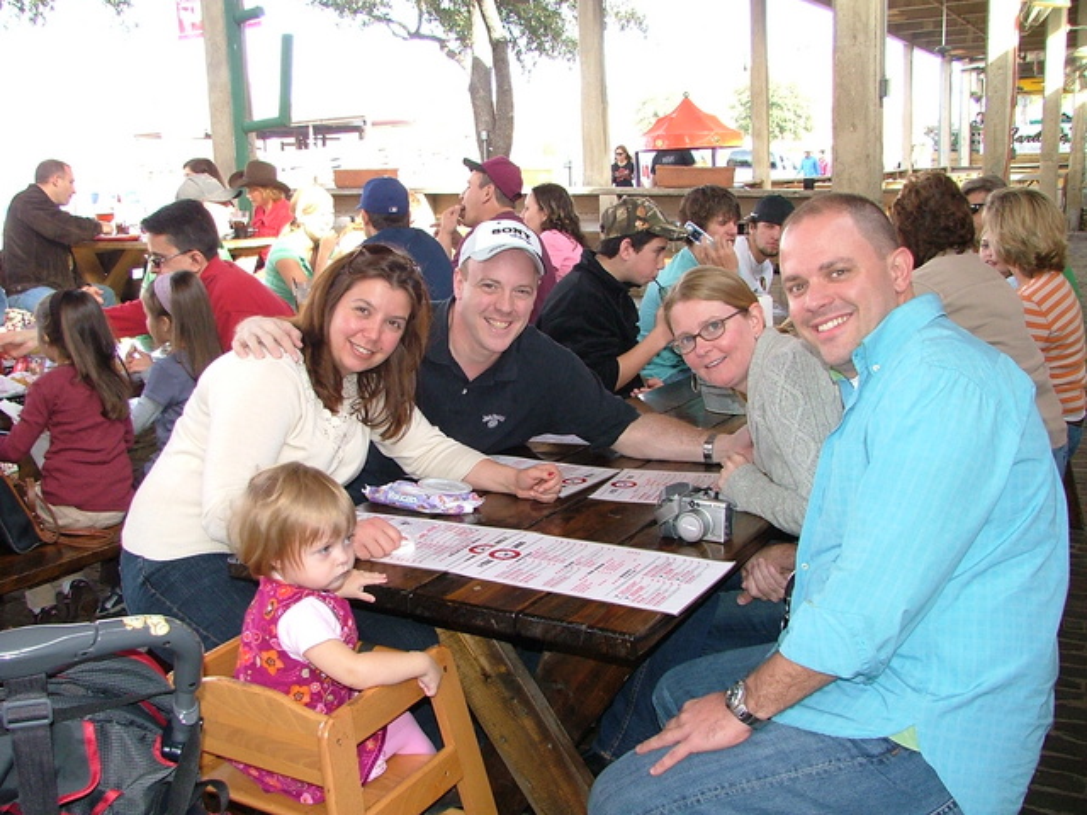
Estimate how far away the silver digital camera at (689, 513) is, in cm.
236.5
